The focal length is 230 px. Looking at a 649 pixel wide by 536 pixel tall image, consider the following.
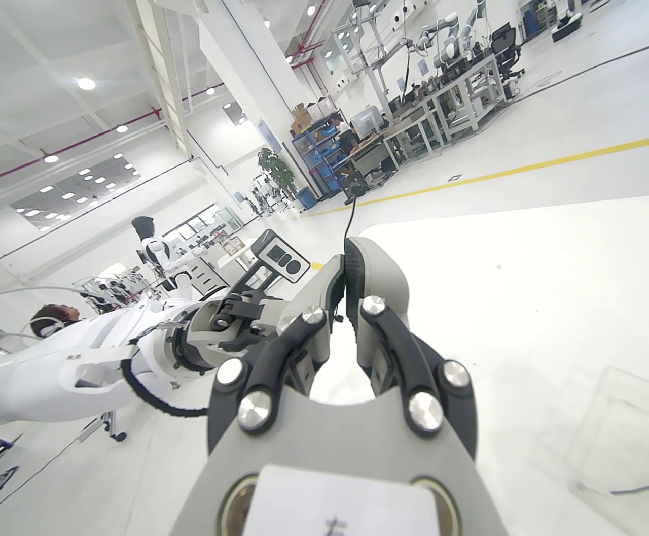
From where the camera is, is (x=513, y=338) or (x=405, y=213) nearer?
(x=513, y=338)

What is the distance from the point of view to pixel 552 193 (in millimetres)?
1522

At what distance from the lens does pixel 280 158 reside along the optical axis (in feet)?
16.397

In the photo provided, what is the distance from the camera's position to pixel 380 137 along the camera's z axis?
388.1 centimetres

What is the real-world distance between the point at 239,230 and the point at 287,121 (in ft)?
9.685

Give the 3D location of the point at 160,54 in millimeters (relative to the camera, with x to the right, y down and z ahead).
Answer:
(-3418, -3660, 4217)

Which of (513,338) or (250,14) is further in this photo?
(250,14)

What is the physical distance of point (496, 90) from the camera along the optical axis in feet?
11.809

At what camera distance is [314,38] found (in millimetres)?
5829

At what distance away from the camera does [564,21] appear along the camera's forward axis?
4.116m

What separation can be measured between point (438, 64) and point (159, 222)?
262.44 inches

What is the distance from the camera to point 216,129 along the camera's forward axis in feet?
19.258

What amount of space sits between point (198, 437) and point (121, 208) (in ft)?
20.370

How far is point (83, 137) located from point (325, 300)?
8219 mm

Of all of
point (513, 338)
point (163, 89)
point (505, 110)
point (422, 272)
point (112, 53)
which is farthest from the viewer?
point (163, 89)

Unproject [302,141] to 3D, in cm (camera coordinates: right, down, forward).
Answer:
(-83.1, -221.3, 456.1)

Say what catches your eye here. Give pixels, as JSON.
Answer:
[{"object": "thin black zip tie", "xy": [350, 218]}, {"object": "clear tray", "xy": [607, 405]}]

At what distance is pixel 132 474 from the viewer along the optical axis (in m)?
1.564
